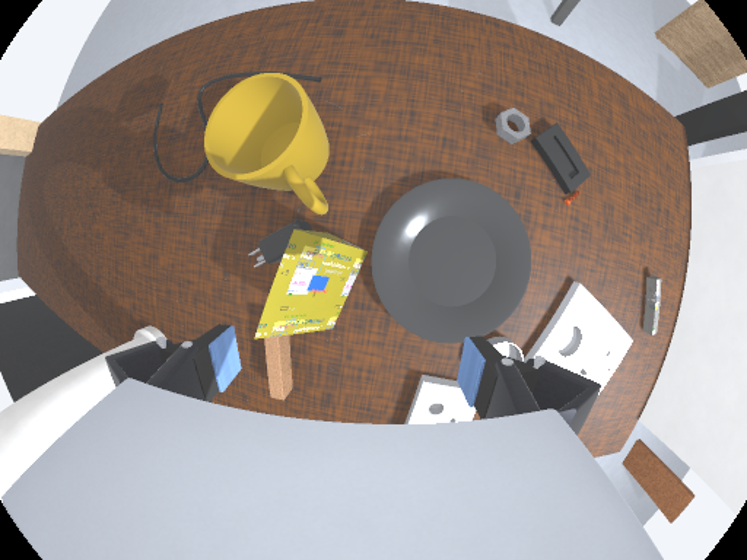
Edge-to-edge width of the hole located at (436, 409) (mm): 16
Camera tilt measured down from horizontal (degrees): 81
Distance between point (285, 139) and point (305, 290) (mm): 165
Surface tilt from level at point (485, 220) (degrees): 24
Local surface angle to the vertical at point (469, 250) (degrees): 90
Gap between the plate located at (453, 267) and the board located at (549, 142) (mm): 73
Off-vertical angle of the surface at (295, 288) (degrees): 26
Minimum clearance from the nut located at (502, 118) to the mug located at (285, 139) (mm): 171
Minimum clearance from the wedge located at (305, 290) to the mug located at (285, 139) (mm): 14
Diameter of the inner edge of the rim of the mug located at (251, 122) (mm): 84
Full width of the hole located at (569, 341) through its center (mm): 37
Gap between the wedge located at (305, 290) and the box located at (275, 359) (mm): 13
